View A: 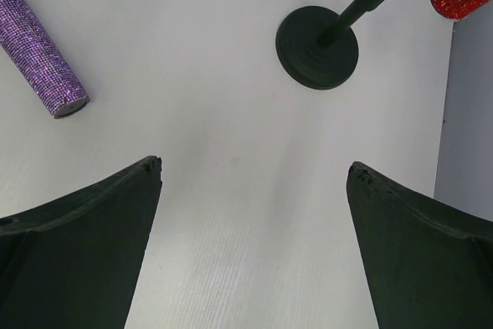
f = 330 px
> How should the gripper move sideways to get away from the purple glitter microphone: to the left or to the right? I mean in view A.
right
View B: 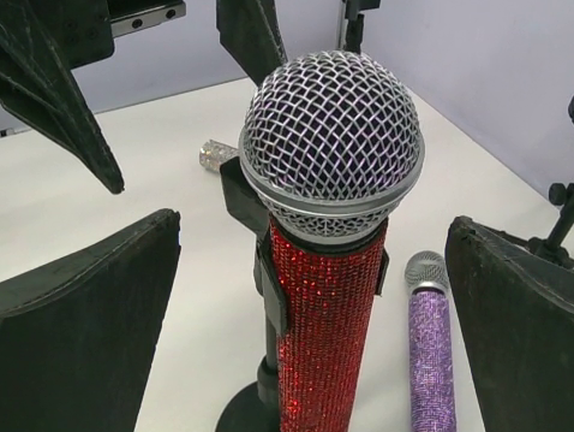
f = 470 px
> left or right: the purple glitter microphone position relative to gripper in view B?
right
